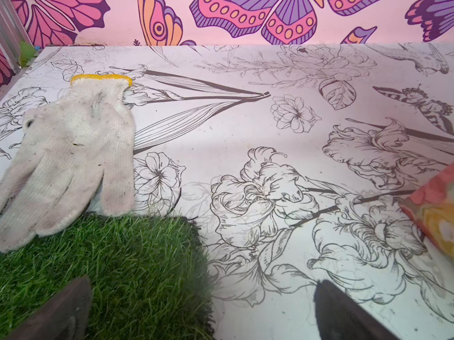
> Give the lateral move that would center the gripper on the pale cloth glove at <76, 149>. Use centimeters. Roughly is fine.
It's 12 cm to the left.
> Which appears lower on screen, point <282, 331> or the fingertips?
In the photo, point <282, 331> appears lower than the fingertips.
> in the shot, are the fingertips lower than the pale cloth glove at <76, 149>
Yes.
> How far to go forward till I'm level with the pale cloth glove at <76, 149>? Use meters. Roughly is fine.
0.15 m more.
